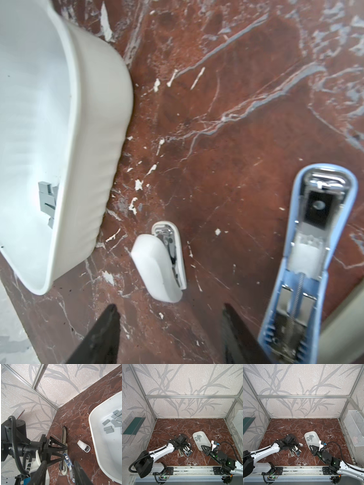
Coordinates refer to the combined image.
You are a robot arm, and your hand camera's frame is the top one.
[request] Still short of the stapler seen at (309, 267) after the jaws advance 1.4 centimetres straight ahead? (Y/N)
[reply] Y
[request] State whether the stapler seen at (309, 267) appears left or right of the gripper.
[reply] Right
